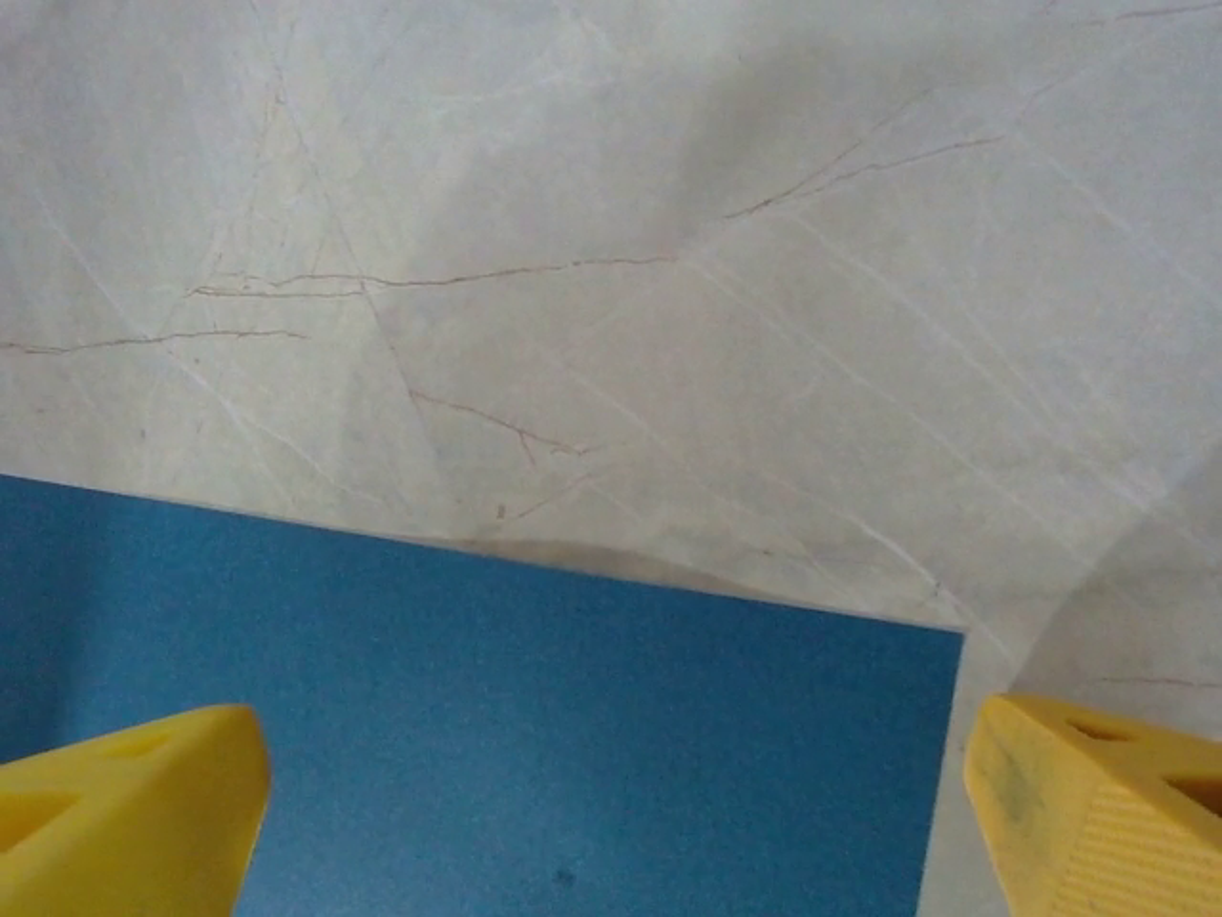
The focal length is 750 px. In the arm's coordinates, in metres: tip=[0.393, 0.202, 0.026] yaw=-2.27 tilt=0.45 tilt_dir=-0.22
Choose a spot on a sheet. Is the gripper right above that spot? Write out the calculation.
Sheet: at (535, 746)
Spot straight below the gripper: (633, 705)
Error right in the picture ≈ -0.014 m
Error up in the picture ≈ -0.008 m
Picture right, in the arm's axes = (cos(yaw), sin(yaw)) = (cos(-2.27), sin(-2.27)) = (-0.644, -0.765)
Picture up, in the arm's axes = (-sin(yaw), cos(yaw)) = (0.765, -0.644)
Move = error right × picture right + error up × picture up = -0.014 × (-0.644, -0.765) + (-0.008) × (0.765, -0.644) = (0.003, 0.016) m
Goal = tip + move = (0.393, 0.202) + (0.003, 0.016) = (0.396, 0.218) m
Distance to move = √(0.003² + 0.016²) = 0.016 m
Lined up (within 0.02 m)? 0.016 < 0.02, so yes
